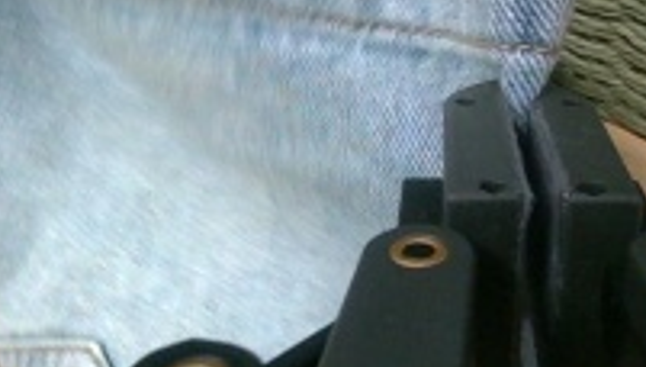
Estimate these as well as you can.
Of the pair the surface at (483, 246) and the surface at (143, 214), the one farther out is the surface at (143, 214).
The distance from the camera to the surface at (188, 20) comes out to 0.18m.
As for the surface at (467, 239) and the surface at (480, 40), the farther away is the surface at (480, 40).
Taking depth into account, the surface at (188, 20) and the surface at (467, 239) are 0.12m apart.
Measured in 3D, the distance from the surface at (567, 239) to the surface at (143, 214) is 0.15m.
